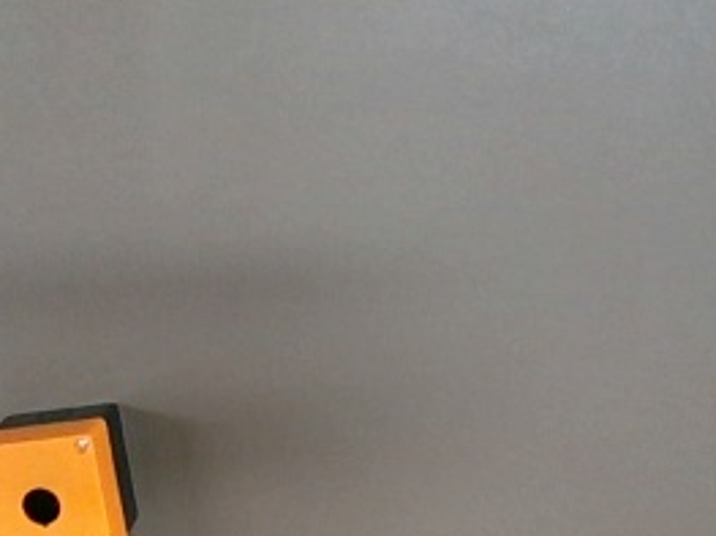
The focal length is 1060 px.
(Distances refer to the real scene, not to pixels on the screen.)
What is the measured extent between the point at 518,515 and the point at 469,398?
0.082 metres

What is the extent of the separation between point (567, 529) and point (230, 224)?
281 millimetres

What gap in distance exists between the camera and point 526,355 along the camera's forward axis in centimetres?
63.4

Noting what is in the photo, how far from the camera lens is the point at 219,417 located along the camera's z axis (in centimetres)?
64.6

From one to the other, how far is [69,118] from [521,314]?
29.0 centimetres

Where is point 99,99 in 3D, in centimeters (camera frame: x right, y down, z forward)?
(-15.0, -9.8, 61.5)

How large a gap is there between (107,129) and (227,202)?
8.1 cm

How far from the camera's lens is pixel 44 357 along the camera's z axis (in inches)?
25.26

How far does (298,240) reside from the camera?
2.054 ft

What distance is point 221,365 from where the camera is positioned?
2.101 ft

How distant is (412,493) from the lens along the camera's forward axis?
2.137ft

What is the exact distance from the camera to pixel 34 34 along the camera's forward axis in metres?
0.609

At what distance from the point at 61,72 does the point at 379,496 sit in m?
0.318

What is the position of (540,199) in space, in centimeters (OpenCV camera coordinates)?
(10.7, -4.0, 61.9)

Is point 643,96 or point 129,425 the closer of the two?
point 643,96

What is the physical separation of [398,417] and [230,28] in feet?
0.824

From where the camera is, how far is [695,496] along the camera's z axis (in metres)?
0.647

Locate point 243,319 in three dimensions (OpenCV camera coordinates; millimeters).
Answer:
(-69, 31, 635)

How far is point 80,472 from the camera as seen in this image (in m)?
0.589
